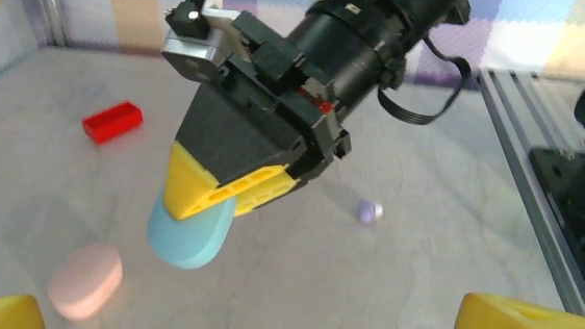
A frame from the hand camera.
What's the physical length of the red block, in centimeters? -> roughly 6.6 centimetres
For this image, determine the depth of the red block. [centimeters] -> roughly 48.3 centimetres
